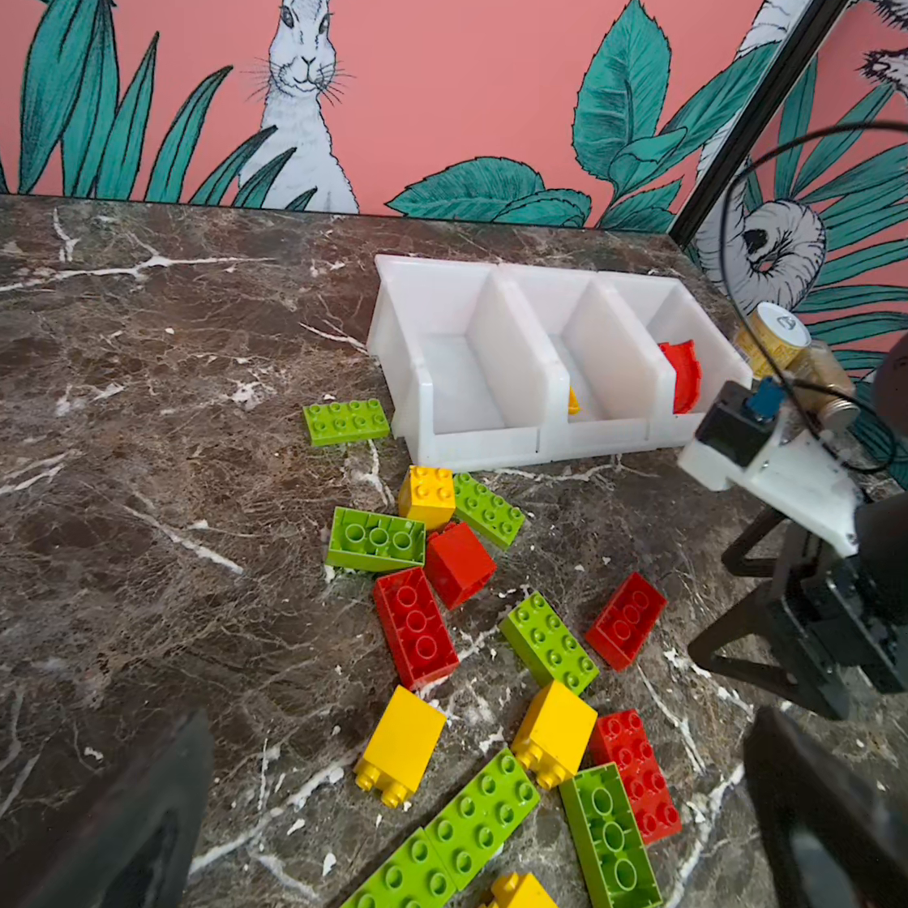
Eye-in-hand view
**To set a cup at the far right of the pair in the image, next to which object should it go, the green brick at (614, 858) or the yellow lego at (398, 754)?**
The green brick.

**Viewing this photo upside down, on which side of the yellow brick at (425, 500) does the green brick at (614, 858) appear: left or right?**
Left.

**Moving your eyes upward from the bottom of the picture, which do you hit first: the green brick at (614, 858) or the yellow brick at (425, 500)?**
The green brick.

